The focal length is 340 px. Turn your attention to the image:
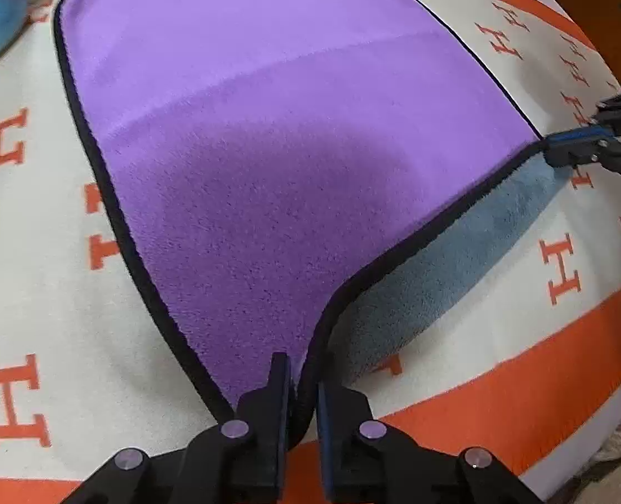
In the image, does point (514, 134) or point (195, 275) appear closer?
point (195, 275)

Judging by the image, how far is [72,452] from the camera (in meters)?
0.11

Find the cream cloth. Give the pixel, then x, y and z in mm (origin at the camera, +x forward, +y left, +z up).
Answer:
(20, 290), at (121, 140, -16)

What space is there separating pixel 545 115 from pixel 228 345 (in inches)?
12.79

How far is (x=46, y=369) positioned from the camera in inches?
4.53

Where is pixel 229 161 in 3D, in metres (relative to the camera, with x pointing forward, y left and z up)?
(0.157, 0.038, 0.044)

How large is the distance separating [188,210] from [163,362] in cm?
6.8

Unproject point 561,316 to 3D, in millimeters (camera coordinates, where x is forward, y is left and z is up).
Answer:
(188, -176, -41)

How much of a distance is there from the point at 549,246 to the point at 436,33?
0.626ft

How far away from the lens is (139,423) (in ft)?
0.39

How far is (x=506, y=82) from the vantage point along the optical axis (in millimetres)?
242

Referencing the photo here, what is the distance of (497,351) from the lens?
168 mm

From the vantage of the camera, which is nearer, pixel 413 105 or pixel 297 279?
pixel 297 279

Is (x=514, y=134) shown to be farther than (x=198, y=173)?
Yes

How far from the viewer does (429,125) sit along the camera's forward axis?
7.63 inches

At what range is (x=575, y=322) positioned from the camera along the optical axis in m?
0.19

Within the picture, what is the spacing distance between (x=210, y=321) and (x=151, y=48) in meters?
0.17

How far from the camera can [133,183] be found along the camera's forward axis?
14.3 centimetres
